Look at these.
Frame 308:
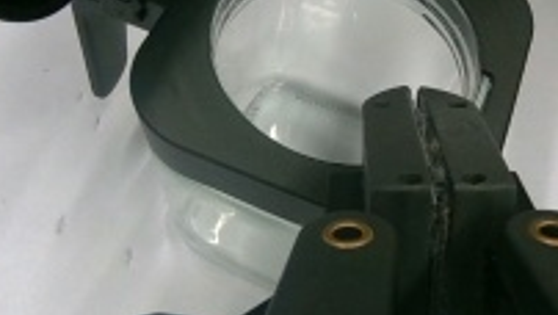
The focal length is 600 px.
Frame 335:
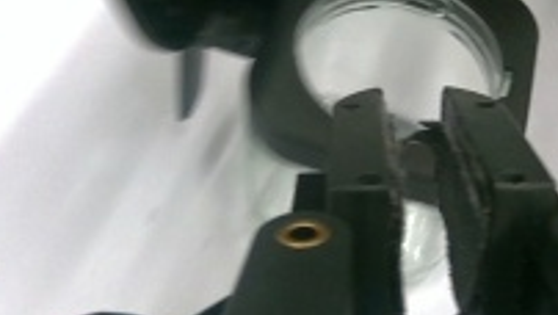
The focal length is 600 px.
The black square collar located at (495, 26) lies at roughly 16.3 centimeters from the camera.
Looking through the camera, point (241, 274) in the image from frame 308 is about 18.7 centimeters away.
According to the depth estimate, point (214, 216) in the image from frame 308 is 19.4 centimeters from the camera.
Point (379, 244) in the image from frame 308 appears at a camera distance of 7.3 centimeters.
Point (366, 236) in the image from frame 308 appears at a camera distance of 7.6 centimeters.
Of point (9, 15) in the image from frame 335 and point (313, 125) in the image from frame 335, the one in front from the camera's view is point (313, 125) in the image from frame 335.
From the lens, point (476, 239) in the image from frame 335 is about 7.9 centimeters away.
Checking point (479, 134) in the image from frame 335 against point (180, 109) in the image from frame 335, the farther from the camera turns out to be point (180, 109) in the image from frame 335.
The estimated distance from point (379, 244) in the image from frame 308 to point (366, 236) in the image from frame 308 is 0.3 centimeters.
